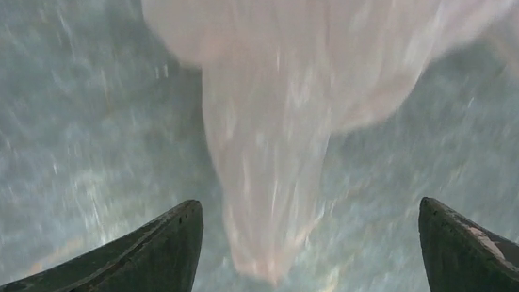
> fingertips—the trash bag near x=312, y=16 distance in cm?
approx 29.3 cm
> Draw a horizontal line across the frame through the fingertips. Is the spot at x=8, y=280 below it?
yes
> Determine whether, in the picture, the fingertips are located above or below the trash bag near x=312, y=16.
below
